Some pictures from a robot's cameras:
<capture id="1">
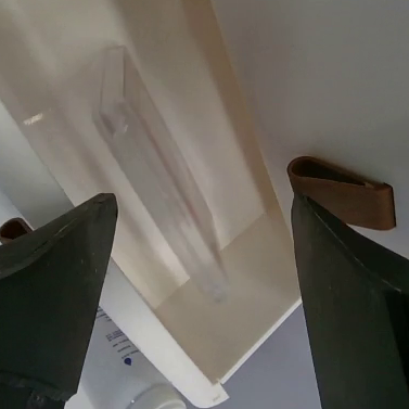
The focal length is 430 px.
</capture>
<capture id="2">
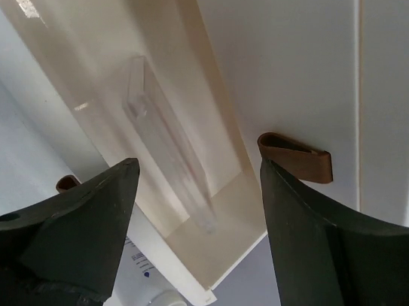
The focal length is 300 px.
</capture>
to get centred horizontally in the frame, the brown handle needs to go left.
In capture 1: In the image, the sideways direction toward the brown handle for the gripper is right.
